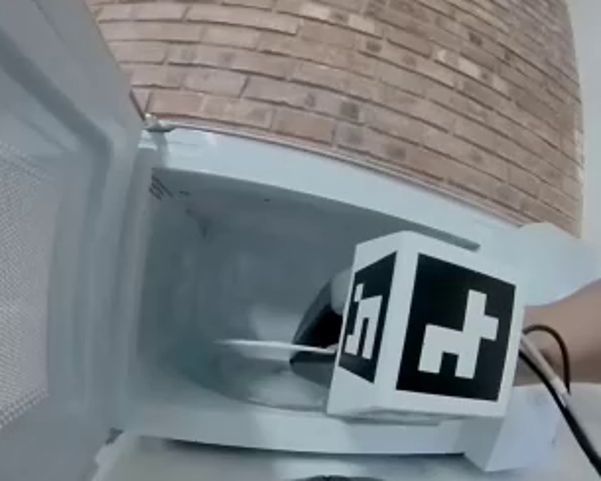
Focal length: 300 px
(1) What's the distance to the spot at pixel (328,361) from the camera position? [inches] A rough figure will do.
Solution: 8 inches
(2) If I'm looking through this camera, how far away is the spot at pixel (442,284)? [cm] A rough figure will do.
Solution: 10 centimetres
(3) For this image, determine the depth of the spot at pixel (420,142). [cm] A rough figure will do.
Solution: 61 centimetres
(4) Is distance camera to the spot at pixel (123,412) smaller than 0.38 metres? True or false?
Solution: true
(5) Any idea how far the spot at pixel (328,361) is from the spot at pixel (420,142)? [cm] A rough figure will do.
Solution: 55 centimetres
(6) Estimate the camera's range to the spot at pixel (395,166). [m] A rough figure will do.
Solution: 0.59 metres
